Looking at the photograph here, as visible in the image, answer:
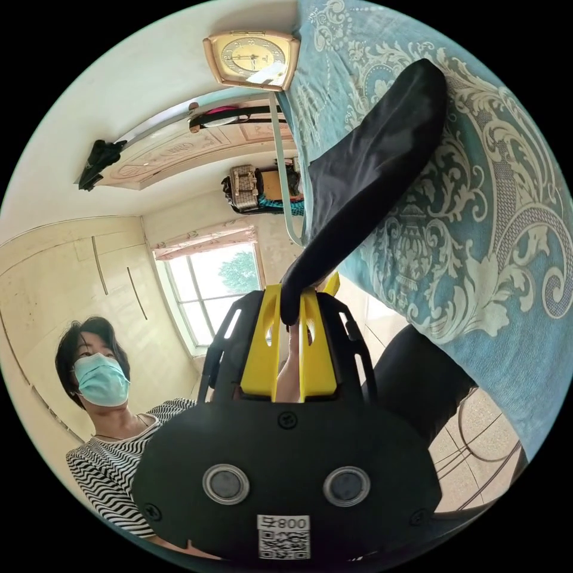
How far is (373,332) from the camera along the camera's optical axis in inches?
63.11

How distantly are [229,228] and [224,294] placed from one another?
1710 mm

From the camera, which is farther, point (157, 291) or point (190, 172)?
point (157, 291)

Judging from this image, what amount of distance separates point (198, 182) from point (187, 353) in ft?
15.07

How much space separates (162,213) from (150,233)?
0.58 meters

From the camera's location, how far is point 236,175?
2.06m

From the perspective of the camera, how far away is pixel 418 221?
0.18 meters

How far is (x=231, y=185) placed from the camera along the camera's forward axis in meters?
2.15

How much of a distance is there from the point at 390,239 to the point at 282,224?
10.908ft

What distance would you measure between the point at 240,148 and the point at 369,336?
2.80 m

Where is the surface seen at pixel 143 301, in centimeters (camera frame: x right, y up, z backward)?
(-329.3, -19.4, -300.7)

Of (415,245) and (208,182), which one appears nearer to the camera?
(415,245)

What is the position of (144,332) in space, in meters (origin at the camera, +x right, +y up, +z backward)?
(-3.220, -0.890, -2.916)

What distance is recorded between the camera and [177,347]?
13.285 feet

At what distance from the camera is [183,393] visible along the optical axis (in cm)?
373.7

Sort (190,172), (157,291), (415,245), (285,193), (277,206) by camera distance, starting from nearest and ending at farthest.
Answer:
(415,245) → (285,193) → (190,172) → (277,206) → (157,291)

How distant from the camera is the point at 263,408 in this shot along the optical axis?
48 millimetres

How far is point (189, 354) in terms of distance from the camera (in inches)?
176.09

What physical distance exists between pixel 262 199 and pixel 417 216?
2676 millimetres

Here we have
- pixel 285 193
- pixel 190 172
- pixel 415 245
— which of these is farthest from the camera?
pixel 190 172

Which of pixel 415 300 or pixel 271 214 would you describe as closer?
pixel 415 300

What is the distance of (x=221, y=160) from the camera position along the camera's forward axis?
1.71 meters

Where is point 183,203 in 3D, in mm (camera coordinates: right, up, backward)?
(-2250, 1919, -2935)
